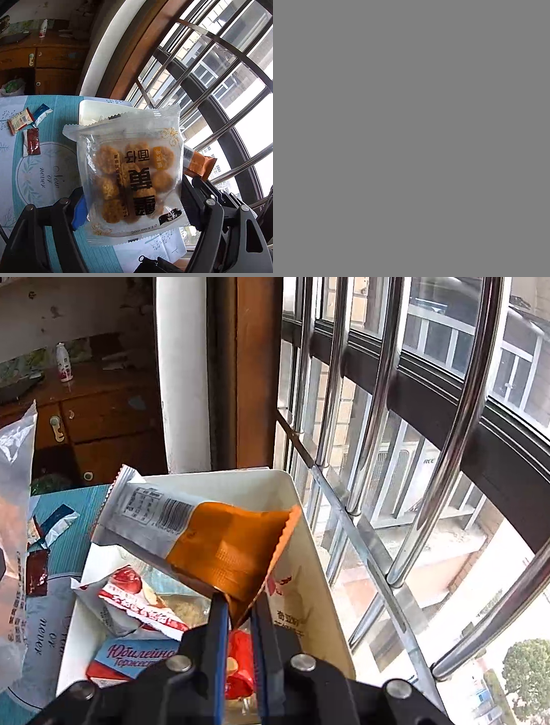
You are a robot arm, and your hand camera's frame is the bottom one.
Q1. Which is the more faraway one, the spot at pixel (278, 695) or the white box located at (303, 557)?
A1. the white box located at (303, 557)

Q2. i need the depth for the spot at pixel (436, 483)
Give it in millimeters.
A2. 241 millimeters

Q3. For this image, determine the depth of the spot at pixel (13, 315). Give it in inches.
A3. 33.5 inches

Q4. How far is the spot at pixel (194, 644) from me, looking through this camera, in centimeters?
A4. 8.4 centimeters

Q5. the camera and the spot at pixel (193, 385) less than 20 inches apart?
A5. no

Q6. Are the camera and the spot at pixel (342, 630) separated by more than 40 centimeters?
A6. no

